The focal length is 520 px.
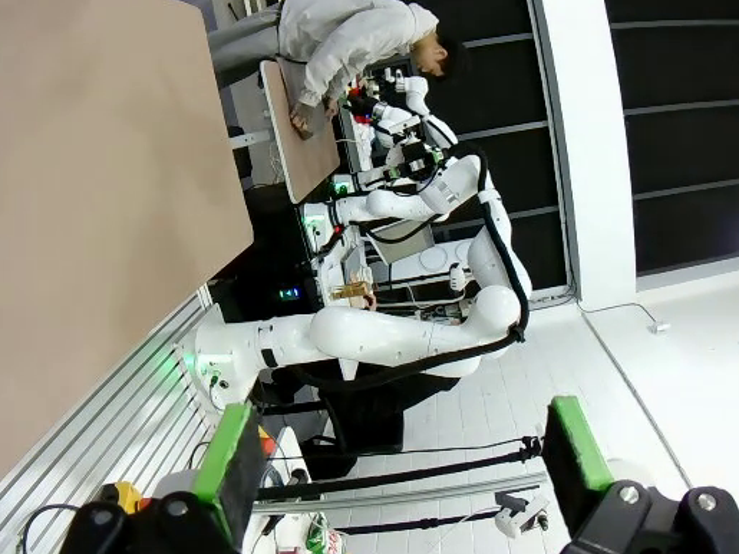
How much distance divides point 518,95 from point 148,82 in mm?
4370

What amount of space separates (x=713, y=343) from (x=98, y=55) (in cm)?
469.7

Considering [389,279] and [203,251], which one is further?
[389,279]

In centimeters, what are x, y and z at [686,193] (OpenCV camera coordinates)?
(328.7, -87.4, 466.6)

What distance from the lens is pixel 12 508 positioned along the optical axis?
1.727 feet

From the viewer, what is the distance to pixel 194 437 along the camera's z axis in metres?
1.057

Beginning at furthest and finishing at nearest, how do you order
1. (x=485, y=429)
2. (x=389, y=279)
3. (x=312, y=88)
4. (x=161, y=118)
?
(x=389, y=279) → (x=485, y=429) → (x=312, y=88) → (x=161, y=118)

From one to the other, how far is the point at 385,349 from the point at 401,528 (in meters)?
0.894

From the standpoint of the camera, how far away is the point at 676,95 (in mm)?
4333

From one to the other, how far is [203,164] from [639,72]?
15.504 ft

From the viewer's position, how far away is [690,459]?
2787 mm

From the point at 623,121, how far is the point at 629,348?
2.107 meters

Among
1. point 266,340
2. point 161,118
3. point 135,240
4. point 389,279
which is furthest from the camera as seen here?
point 389,279

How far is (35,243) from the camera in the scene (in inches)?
20.98

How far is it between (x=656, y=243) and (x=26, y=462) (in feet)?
18.251

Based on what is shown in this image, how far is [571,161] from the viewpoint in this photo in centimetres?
449.7

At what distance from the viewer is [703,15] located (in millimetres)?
3998

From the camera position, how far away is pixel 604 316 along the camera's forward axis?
4.743 metres

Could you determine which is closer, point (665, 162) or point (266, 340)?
point (266, 340)

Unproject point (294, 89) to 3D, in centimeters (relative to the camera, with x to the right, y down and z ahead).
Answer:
(-34.5, -84.4, 223.9)

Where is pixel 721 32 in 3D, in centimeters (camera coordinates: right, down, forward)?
(356.5, -252.2, 403.4)

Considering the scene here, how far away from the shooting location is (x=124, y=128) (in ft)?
2.462
